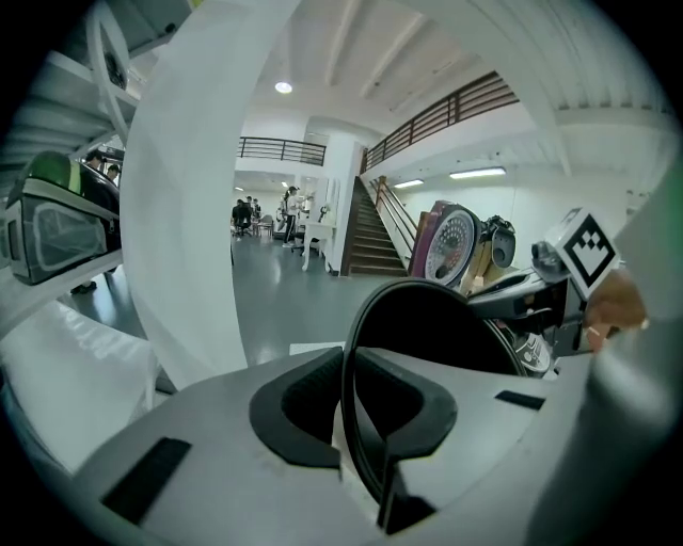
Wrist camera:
Distance from the spot at pixel (206, 278) to the spot at pixel (266, 147), in centimetres? Round it. Don't use digits. six hundred ten centimetres
Quick one: depth of the spot at pixel (324, 274), in centimetres? Round it. Don't use digits. two hundred sixty centimetres
Distance of the spot at pixel (353, 194) from the lens, in centimetres? Round it. Don't use digits. two hundred eighteen centimetres
Give the depth of the spot at pixel (385, 173) relative to the camera. Report lengths in centimetres. Round it. Don't use digits. three hundred ninety centimetres
Report the depth value at the spot at pixel (419, 258). Report lengths in centimetres. Round it. Don't use digits. thirty-eight centimetres
